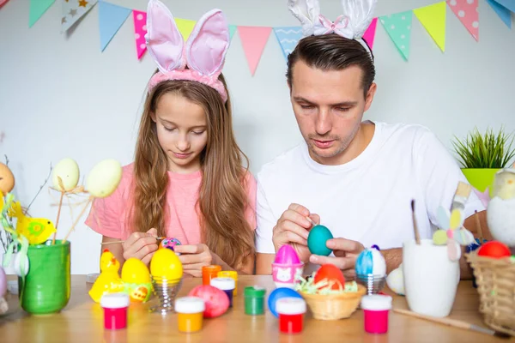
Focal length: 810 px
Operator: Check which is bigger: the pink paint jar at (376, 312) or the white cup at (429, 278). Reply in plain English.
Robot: The white cup, in real size.
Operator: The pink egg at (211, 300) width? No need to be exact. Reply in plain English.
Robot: roughly 4 cm
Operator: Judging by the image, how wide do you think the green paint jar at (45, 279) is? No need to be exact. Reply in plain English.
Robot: Best guess: 7 cm.
